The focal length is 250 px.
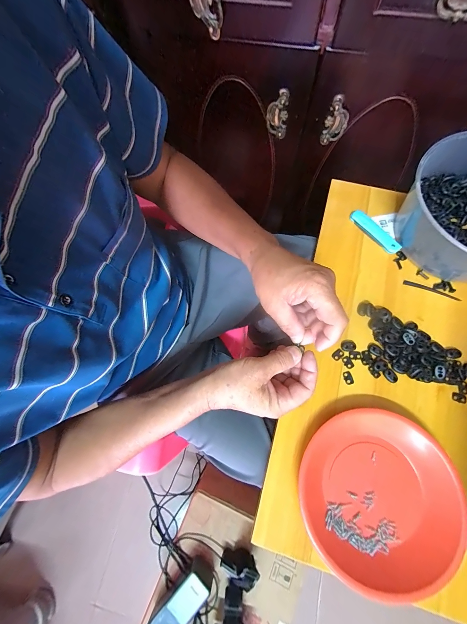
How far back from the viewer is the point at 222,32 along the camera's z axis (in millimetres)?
391

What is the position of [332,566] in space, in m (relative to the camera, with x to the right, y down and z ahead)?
(0.114, 0.294, 0.287)

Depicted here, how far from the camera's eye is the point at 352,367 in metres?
0.374

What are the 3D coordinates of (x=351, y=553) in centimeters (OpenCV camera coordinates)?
(14.2, 29.2, 30.0)

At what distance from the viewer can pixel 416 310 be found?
39.7cm

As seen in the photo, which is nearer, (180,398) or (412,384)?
(180,398)

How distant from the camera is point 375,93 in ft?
1.380

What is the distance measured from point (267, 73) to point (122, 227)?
414 mm

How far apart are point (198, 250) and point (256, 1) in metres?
0.362

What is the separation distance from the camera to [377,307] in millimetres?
398

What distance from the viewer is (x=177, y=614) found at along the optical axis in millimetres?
467

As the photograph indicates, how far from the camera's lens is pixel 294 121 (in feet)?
1.669

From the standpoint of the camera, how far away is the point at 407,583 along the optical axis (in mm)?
280

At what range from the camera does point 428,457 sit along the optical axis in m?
0.316

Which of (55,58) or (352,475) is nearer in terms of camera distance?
(55,58)

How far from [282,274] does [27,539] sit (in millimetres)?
1101

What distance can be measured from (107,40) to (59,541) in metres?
1.183

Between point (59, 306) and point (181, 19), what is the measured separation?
0.493 m

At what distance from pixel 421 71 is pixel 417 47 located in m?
0.035

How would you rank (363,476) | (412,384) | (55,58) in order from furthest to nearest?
(412,384)
(363,476)
(55,58)

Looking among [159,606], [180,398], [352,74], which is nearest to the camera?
[180,398]

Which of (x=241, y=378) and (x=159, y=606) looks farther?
(x=159, y=606)

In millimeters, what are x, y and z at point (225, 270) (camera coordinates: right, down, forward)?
(-15, -82, 485)
